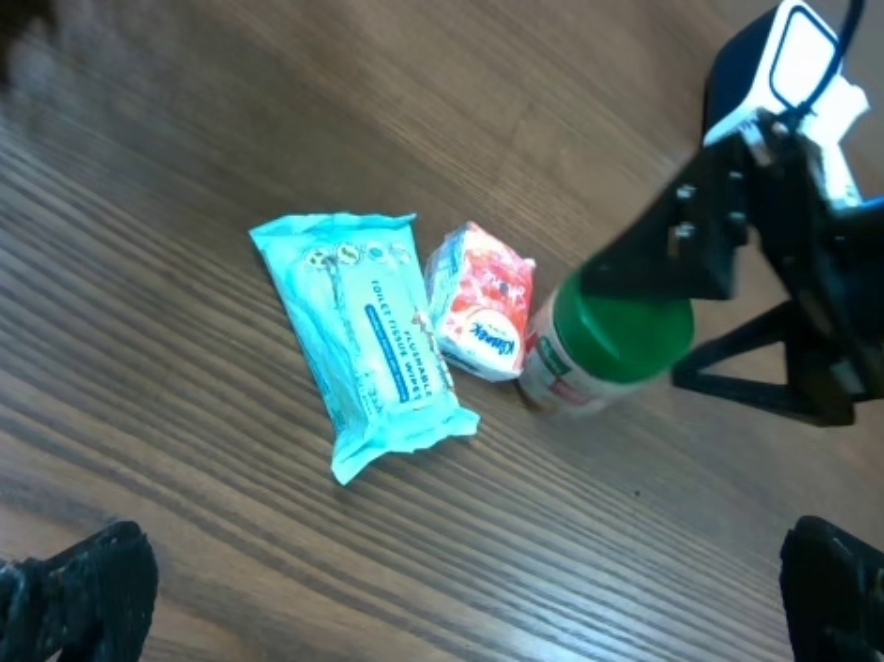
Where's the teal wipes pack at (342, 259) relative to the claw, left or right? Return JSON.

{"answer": "left"}

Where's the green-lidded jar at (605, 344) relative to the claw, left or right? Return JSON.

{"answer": "right"}

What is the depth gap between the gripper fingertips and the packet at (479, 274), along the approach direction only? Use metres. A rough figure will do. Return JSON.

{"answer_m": 0.23}

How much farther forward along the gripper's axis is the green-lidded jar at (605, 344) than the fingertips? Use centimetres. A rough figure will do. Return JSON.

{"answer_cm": 19}

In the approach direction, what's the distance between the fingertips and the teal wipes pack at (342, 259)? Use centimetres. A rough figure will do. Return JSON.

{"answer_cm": 20}

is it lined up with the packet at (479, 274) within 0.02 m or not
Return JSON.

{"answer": false}

